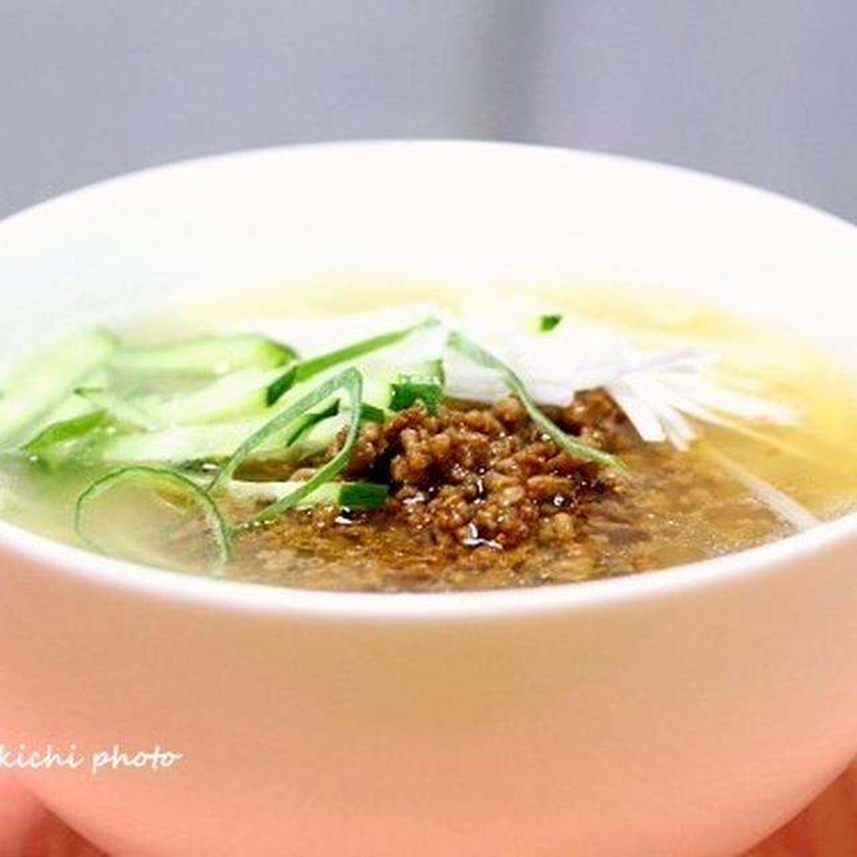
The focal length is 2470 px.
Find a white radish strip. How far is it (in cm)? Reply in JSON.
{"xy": [767, 494], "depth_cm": 41.3}
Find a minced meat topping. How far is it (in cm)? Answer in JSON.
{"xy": [505, 508], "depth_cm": 38.5}
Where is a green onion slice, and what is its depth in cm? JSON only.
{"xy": [530, 405], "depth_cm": 42.0}
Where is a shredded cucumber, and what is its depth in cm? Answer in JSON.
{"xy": [205, 356], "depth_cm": 45.9}
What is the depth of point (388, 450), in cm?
39.9
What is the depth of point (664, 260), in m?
0.516
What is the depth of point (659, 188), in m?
0.512
